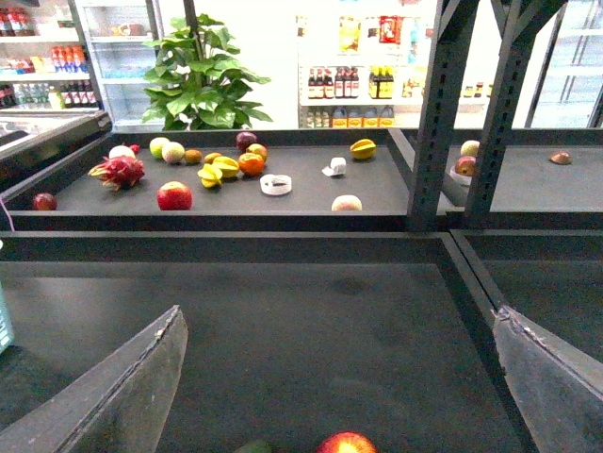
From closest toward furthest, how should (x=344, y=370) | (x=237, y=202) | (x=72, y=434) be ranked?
(x=72, y=434) < (x=344, y=370) < (x=237, y=202)

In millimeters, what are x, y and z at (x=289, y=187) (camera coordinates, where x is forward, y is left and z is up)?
(1273, 42, 147)

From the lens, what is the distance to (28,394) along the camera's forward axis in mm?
590

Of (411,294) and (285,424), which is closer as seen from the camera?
(285,424)

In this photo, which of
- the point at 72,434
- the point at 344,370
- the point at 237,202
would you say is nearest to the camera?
the point at 72,434

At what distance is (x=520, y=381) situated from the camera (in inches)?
3.54

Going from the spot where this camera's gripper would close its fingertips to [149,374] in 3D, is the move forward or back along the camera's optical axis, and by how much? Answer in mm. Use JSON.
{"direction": "back", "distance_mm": 24}

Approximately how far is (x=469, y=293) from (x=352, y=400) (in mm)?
305

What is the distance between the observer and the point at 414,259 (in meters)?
0.883

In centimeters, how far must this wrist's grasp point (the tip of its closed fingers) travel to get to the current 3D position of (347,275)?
76.1

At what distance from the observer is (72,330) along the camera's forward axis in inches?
27.91

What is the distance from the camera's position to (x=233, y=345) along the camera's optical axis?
0.681m

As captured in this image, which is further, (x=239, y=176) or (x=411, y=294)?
(x=239, y=176)

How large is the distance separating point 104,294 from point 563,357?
2.863 ft

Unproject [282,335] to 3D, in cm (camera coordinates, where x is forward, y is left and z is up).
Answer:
(70.1, 3.7, -19.5)

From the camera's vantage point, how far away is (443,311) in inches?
29.46

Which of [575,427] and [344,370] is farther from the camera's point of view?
[344,370]

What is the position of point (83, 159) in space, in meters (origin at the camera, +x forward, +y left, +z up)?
(1.483, 0.872, 0.286)

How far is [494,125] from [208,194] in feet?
2.853

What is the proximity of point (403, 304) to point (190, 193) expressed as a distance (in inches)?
28.45

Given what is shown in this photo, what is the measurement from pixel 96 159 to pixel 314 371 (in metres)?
1.406

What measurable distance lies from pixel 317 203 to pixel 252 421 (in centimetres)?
75.0

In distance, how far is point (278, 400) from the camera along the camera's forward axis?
1.926 ft

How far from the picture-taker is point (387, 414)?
22.19 inches

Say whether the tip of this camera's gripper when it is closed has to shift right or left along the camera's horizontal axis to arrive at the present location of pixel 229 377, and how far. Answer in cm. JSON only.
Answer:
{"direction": "left", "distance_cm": 13.0}

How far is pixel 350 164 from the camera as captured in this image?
149.1 centimetres

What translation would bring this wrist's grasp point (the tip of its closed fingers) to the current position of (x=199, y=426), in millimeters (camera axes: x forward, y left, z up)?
(450, 160, -266)
